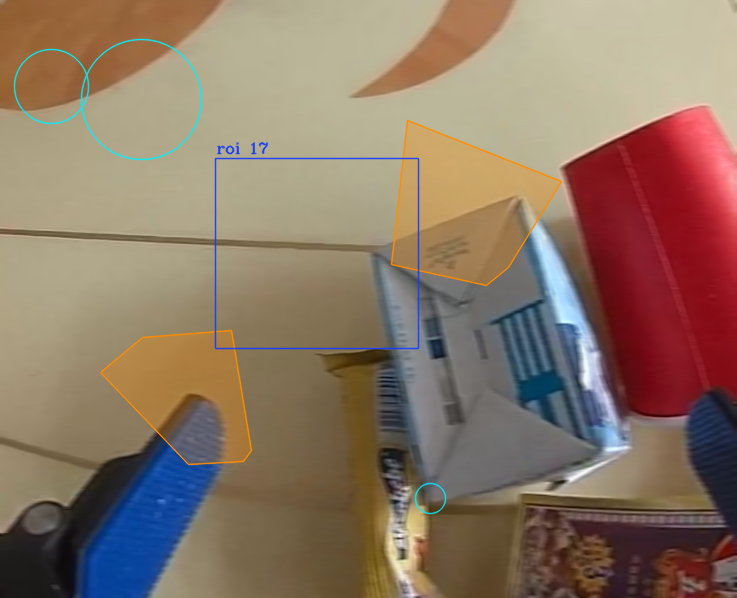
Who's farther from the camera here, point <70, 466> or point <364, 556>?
point <70, 466>

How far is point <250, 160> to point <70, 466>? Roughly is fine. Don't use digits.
one hundred fifty-six millimetres

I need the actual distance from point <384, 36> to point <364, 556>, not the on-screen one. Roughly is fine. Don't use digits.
two hundred forty-two millimetres

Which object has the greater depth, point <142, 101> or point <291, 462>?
point <142, 101>

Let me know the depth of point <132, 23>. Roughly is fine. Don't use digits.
two hundred ninety-nine millimetres

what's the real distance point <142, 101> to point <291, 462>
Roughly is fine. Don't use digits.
one hundred ninety-seven millimetres

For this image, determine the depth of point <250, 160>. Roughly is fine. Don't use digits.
two hundred fifty-two millimetres

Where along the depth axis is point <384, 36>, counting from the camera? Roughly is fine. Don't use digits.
two hundred seventy-five millimetres

